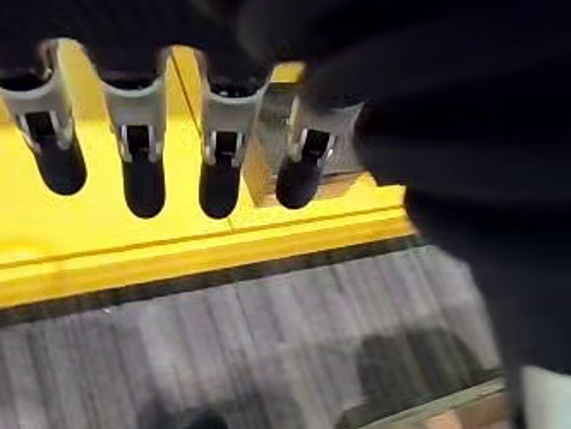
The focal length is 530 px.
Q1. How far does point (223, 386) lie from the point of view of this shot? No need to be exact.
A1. Its depth is about 63cm.

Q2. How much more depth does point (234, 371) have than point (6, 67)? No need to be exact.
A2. Point (234, 371) is 55cm farther back.

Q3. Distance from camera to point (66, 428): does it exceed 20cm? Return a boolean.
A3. true

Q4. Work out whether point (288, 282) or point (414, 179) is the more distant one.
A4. Farther: point (288, 282)

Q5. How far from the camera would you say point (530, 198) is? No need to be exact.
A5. It's about 7cm away.

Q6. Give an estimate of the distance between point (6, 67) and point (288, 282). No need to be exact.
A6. Roughly 66cm.

